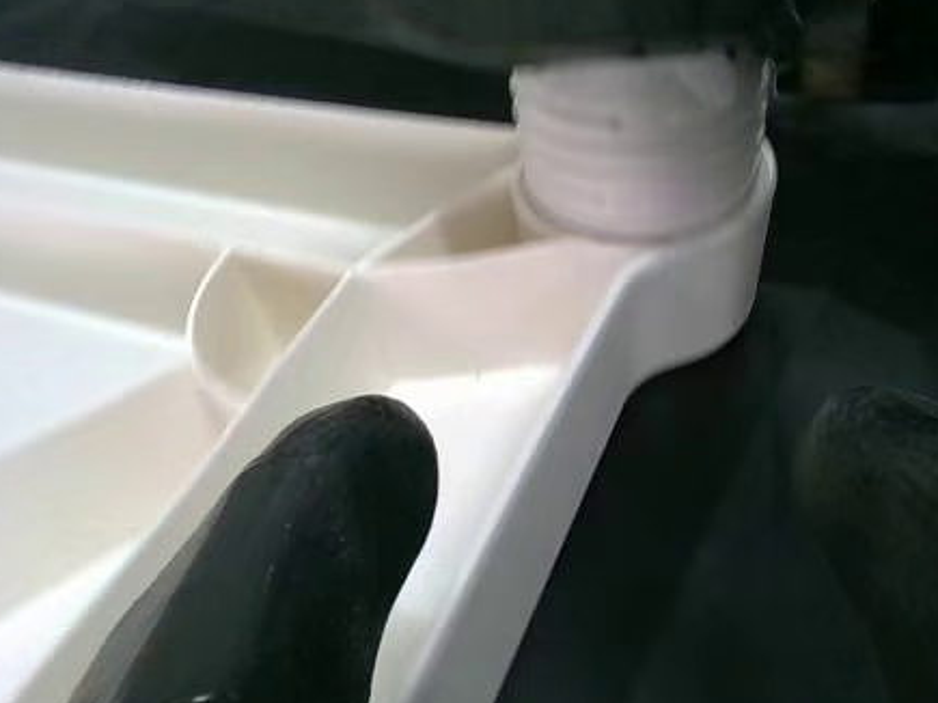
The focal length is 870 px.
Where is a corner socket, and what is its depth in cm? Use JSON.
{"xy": [635, 169], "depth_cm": 13.8}
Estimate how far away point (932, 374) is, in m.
0.164
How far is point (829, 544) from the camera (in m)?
0.094
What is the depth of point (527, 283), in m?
0.148
